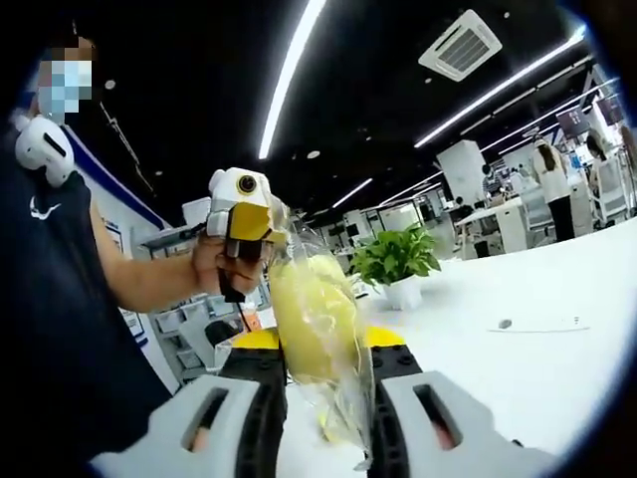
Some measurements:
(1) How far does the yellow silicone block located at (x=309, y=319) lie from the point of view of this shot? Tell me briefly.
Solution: Close to 0.08m.
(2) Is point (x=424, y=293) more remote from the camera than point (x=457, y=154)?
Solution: No.
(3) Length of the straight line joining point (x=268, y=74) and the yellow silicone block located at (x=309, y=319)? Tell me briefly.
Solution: Just about 2.28m.
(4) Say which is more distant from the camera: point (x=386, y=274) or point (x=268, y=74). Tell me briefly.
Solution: Farther: point (x=268, y=74)
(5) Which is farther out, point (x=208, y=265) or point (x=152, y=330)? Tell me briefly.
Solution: point (x=152, y=330)
